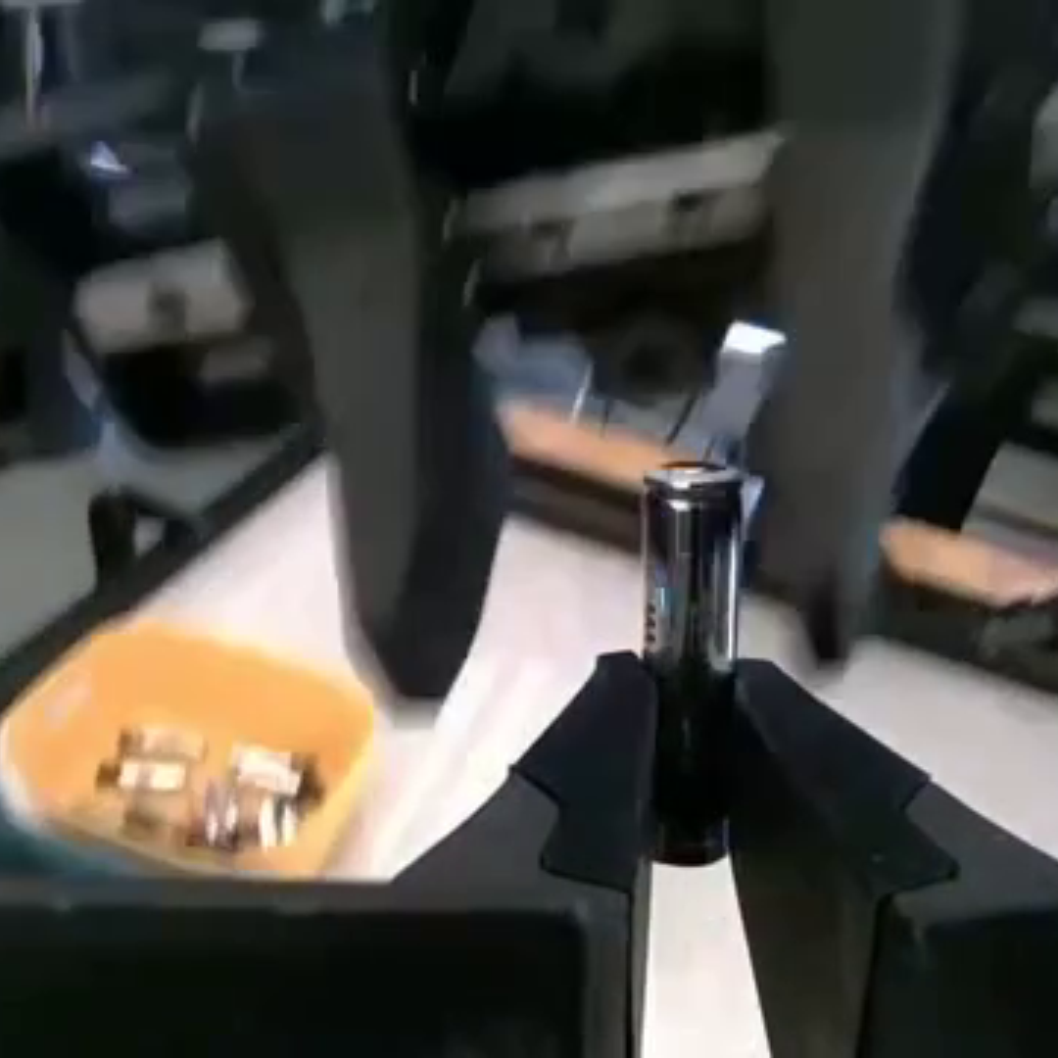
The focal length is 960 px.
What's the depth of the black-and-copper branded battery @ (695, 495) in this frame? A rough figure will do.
Estimated at 10 cm.

